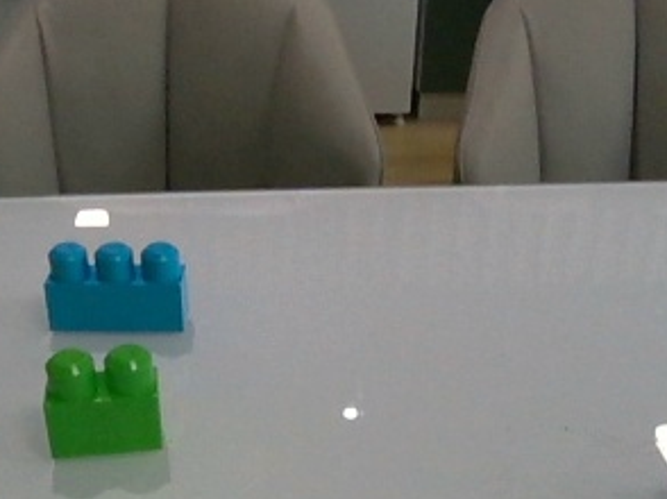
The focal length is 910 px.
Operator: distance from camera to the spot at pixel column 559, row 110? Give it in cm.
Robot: around 105.1 cm
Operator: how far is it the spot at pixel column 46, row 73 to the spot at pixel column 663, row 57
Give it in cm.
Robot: around 70.0 cm
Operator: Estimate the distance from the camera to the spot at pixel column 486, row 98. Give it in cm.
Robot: around 99.4 cm
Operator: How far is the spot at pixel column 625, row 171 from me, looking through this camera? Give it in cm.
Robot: around 109.7 cm
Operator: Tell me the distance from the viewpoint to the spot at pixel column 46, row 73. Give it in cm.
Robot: around 104.3 cm
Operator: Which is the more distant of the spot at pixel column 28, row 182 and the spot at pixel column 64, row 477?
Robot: the spot at pixel column 28, row 182
